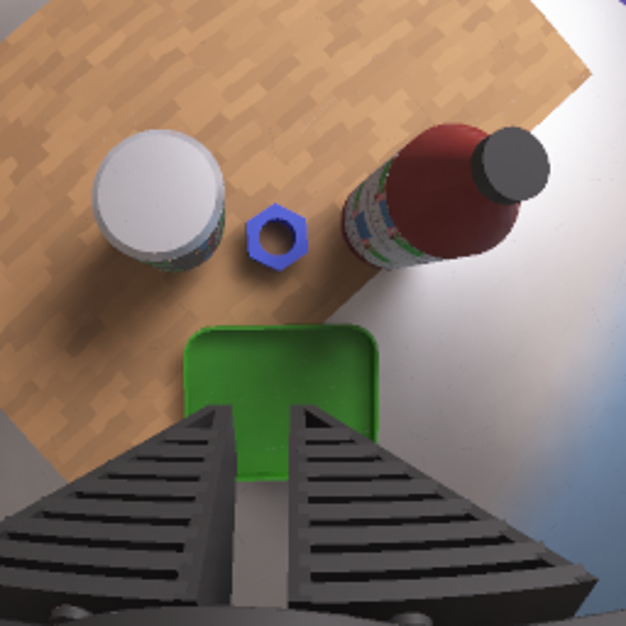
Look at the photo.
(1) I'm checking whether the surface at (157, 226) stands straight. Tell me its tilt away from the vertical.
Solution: 90 degrees
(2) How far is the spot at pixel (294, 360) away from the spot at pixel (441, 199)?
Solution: 18.8 cm
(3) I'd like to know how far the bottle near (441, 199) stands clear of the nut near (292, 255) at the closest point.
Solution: 2.7 cm
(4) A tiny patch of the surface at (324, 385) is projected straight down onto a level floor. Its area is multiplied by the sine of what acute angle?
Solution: 90 degrees
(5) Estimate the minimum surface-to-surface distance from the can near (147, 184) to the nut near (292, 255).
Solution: 1.4 cm
